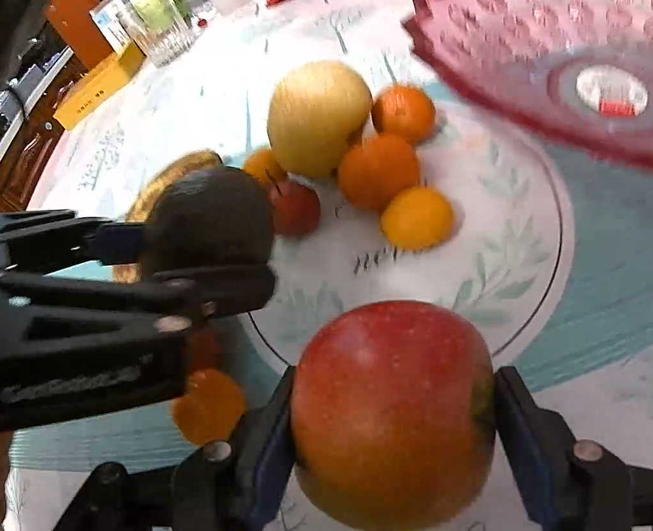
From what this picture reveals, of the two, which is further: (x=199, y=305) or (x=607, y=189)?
(x=607, y=189)

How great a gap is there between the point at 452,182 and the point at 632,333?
0.431 ft

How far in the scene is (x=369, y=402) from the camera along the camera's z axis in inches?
3.21

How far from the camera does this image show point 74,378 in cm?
7.4

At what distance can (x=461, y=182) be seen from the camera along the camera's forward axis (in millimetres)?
215

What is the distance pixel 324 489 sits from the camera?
0.273ft

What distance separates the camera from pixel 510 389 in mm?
86

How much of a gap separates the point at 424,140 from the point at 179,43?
0.482 m

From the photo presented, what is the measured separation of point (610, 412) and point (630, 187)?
0.129m

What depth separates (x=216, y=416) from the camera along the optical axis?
0.174 m

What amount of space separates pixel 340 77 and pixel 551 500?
213 mm

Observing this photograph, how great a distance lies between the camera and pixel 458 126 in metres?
0.238

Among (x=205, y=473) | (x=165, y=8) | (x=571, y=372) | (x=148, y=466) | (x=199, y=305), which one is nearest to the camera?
(x=205, y=473)

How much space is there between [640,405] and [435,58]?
0.197 metres

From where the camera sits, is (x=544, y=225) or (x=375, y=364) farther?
(x=544, y=225)

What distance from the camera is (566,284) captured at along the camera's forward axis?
165mm

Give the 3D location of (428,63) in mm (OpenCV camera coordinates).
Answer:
(48, -104, 176)

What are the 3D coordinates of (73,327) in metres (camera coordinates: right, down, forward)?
(-0.062, 0.014, 0.080)

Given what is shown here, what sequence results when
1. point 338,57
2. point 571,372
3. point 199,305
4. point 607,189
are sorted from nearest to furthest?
point 199,305 → point 571,372 → point 607,189 → point 338,57

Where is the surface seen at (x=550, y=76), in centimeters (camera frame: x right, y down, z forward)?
(15.7, -14.1, 22.7)

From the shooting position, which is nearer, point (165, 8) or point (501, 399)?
point (501, 399)

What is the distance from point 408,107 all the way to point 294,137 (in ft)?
0.233

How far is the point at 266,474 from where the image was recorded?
2.89 inches
